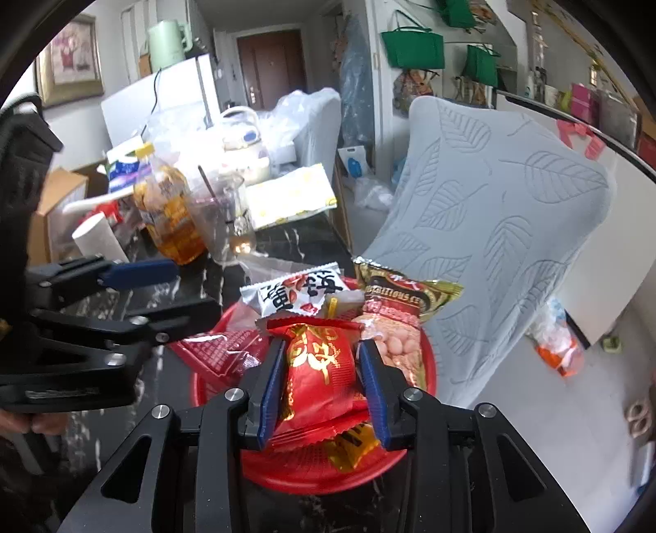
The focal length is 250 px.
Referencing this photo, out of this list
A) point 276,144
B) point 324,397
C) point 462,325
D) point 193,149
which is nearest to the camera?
point 324,397

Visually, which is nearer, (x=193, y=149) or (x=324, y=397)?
(x=324, y=397)

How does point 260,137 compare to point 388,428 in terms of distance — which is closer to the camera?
point 388,428

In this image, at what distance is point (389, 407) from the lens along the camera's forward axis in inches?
2.84

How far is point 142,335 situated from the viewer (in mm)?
85

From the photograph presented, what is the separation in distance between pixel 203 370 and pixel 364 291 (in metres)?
0.110

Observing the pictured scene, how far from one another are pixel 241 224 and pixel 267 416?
27.8 centimetres

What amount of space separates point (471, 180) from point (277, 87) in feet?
12.093

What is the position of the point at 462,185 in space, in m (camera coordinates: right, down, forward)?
(0.249, -0.169, 0.378)

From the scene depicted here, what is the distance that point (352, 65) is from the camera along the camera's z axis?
143.8 cm

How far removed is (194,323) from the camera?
114 millimetres

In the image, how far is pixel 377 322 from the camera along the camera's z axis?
5.48 inches

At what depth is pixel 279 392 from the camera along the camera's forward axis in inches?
3.68

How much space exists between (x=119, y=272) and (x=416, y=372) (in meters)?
0.201

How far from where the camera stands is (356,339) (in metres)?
0.131

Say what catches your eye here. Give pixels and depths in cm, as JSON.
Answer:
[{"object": "chair", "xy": [512, 230], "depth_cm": 29.9}, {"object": "red packet", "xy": [319, 369], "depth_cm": 10.1}]

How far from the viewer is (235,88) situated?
8.420ft

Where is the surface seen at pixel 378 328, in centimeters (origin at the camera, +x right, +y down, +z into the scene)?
(3.1, 2.7, 13.8)
